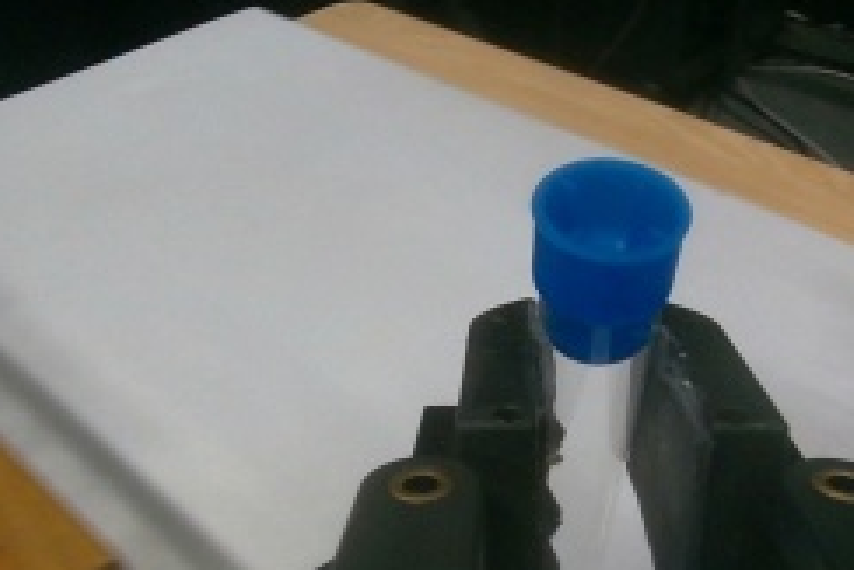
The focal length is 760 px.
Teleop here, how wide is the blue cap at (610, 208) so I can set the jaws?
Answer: 12mm
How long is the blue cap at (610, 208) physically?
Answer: 19mm
